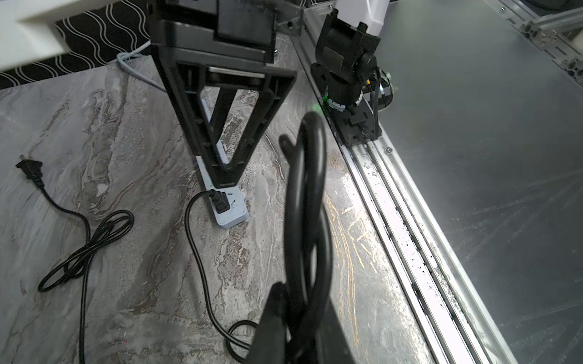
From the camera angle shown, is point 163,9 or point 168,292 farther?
point 168,292

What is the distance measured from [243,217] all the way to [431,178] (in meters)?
0.30

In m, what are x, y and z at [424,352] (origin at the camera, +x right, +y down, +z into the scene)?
(0.162, 0.192, 0.296)

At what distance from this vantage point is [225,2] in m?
0.12

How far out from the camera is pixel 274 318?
77mm

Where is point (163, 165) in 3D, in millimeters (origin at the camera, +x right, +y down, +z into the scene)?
(-215, -28, 413)

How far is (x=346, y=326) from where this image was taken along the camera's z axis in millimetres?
311

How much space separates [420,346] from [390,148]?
0.858 ft

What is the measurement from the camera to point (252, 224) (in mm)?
367

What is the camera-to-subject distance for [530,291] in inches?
12.06

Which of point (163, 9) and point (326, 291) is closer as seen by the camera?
point (326, 291)

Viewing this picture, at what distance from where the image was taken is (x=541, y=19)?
0.47 m

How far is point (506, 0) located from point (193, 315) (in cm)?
89.7

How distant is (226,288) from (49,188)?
1.113 feet

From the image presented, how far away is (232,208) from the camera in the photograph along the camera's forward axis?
35.0cm

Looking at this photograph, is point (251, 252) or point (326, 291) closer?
point (326, 291)

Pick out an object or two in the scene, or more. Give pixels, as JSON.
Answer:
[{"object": "dryer cord", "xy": [306, 198]}]

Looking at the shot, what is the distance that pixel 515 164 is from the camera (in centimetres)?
37.2
